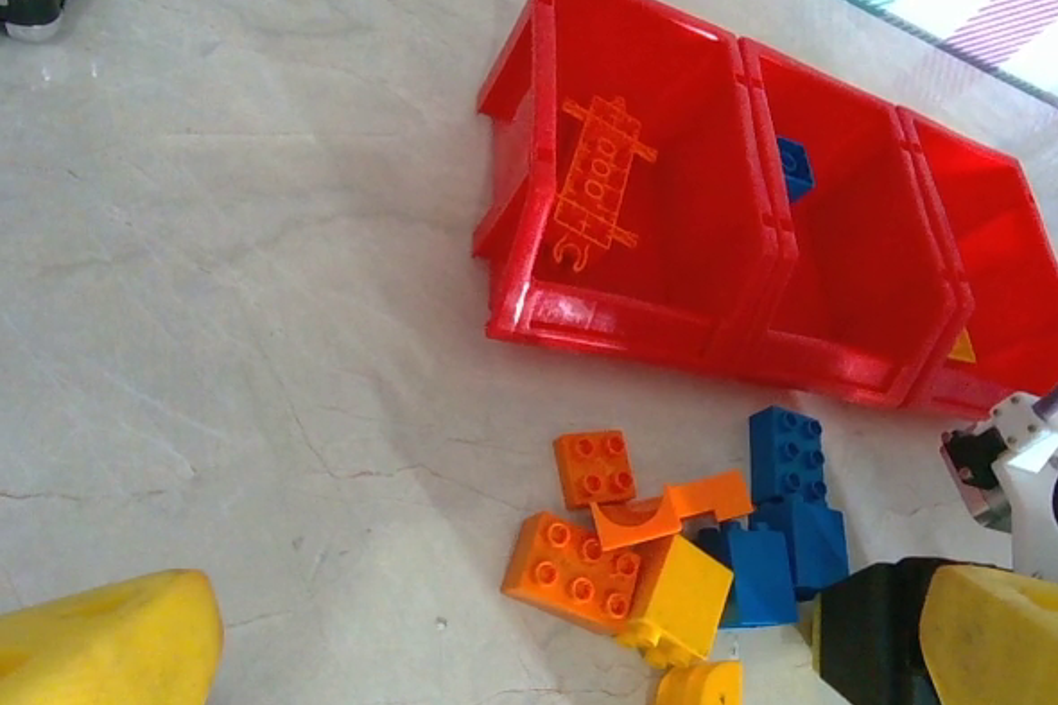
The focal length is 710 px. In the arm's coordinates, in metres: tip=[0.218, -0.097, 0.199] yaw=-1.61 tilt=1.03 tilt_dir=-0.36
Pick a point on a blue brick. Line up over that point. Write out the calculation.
Blue brick: pixel (786, 460)
Going straight down, the gripper lands at: (314, 678)
Offset right in the image ≈ 0.206 m
Offset up in the image ≈ 0.101 m
Image right, in the arm's axes = (cos(yaw), sin(yaw)) = (cos(-1.61), sin(-1.61)) = (-0.039, -0.999)
Image up, in the arm's axes = (-sin(yaw), cos(yaw)) = (0.999, -0.039)
Move = offset right × image right + offset up × image up = 0.206 × (-0.039, -0.999) + 0.101 × (0.999, -0.039) = (0.093, -0.210) m
New position = tip + move = (0.218, -0.097) + (0.093, -0.210) = (0.311, -0.307) m
Distance to move = √(0.093² + (-0.210)²) = 0.230 m
Lined up before moving (within 0.02 m)? 0.230 ≥ 0.02, so no
